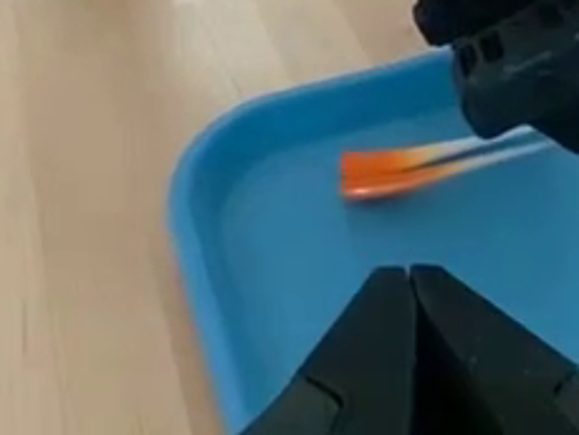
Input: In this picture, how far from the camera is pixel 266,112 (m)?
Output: 0.405 m
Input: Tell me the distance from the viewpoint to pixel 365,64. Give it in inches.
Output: 17.9 in
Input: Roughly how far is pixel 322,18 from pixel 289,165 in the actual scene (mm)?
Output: 120 mm
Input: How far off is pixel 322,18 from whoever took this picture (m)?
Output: 0.482 m
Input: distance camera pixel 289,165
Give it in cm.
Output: 40.7 cm
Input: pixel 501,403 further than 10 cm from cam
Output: No
